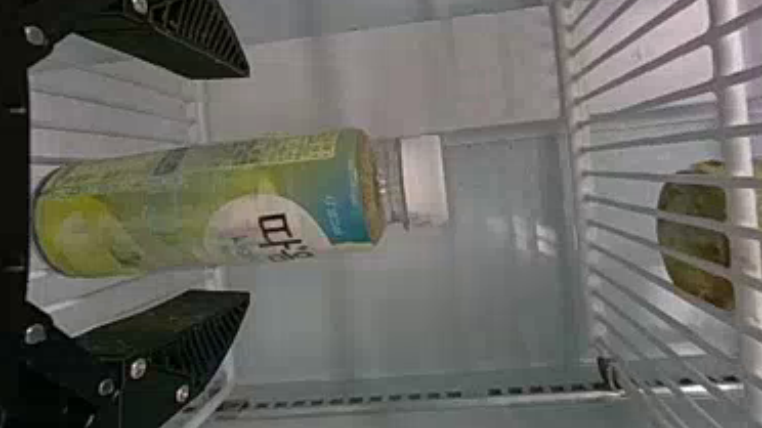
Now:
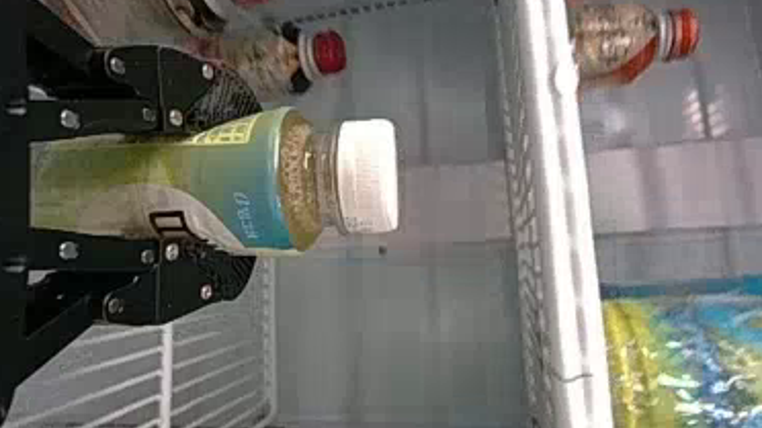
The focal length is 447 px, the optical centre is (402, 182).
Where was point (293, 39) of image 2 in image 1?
out of view
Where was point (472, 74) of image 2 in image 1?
out of view
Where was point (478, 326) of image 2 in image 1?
[511, 244]
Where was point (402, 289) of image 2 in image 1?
hidden
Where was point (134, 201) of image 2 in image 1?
moved
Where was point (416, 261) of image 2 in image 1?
hidden
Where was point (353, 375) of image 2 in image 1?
[338, 322]
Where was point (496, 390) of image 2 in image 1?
[538, 324]
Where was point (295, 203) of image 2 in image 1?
moved
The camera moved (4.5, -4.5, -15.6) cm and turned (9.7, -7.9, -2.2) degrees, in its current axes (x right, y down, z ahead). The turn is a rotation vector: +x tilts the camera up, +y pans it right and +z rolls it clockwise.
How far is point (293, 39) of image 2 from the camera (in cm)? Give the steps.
In image 1: out of view, so can't triangulate
Depth by eye ≈ 38.2 cm
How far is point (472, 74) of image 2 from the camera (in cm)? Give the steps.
In image 1: out of view, so can't triangulate
Depth by eye ≈ 50.8 cm
